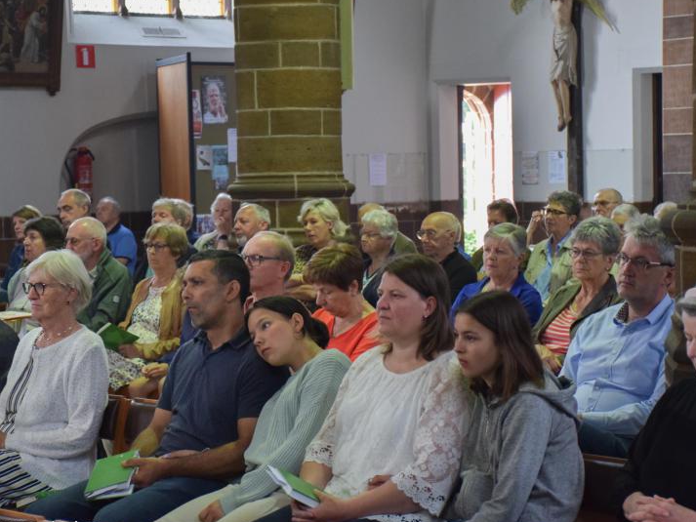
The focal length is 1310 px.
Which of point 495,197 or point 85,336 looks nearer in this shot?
point 85,336

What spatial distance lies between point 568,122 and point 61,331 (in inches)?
400

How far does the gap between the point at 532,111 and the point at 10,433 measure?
35.6 ft

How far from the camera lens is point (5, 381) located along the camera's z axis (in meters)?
5.27

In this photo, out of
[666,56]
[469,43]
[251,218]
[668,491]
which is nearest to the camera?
[668,491]

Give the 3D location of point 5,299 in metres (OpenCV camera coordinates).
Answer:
(-2.44, 0.27, 9.29)

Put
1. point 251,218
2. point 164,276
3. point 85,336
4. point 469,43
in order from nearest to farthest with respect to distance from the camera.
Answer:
1. point 85,336
2. point 164,276
3. point 251,218
4. point 469,43

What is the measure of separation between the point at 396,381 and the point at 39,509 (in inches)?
54.3

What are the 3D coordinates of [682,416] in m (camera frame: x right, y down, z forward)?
(0.91, 0.42, 3.57)

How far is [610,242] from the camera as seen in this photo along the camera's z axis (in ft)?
18.1

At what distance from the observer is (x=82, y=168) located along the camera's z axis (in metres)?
14.1

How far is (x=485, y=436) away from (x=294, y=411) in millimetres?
812

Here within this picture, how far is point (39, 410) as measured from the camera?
4.82 metres

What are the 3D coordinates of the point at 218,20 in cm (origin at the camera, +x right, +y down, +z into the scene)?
(-150, -278, 1515)

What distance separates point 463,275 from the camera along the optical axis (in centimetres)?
731

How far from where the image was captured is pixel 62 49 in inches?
550

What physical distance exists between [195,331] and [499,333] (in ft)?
8.96

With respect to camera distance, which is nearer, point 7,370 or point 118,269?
point 7,370

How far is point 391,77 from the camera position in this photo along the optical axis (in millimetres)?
16099

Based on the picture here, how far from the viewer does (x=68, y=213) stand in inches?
394

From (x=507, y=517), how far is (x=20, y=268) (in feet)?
19.5

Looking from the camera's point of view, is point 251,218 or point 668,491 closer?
point 668,491

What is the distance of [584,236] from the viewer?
5.51m
